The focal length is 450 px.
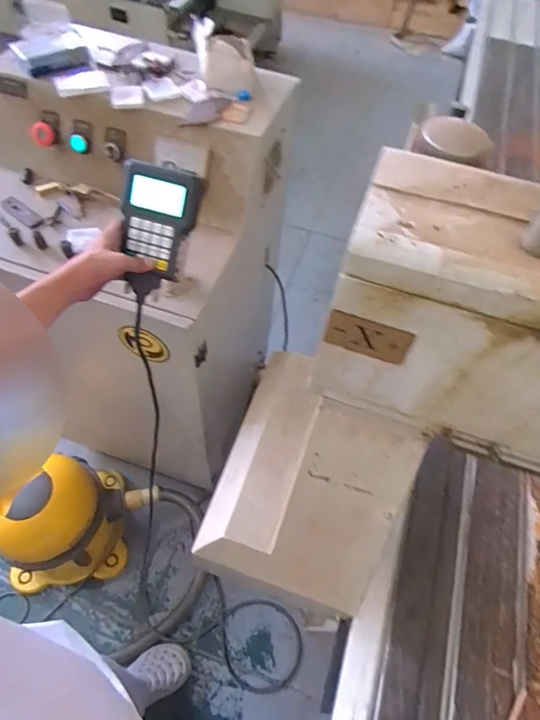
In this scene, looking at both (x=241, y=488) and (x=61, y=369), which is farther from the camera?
(x=61, y=369)

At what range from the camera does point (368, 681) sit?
645 millimetres

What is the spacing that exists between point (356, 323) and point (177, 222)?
0.329 meters

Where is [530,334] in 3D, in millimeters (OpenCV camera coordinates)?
(208, -20, 364)

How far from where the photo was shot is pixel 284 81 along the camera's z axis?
0.865m

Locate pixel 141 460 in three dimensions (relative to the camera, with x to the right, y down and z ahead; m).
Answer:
(-0.381, 0.299, 1.327)

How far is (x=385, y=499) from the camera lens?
23.65 inches

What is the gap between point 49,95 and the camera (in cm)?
82.9

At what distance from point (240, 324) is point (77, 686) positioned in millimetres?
994

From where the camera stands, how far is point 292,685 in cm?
125.5

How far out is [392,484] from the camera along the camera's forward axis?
592mm

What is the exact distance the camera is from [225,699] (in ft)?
4.004

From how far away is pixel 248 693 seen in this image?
1.232m

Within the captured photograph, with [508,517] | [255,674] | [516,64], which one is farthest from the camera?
[516,64]

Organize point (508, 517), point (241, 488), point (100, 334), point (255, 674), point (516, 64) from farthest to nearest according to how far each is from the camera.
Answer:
point (516, 64), point (255, 674), point (100, 334), point (508, 517), point (241, 488)

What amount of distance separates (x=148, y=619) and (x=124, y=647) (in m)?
0.091

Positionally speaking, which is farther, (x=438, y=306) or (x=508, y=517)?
(x=508, y=517)

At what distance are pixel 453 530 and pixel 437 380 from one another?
43.8cm

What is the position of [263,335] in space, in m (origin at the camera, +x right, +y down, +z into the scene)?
(-0.021, -0.076, 1.415)

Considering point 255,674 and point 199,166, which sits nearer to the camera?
point 199,166

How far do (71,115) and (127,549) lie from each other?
1.177 metres

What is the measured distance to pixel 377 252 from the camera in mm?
353

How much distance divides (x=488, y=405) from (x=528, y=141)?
1417 millimetres
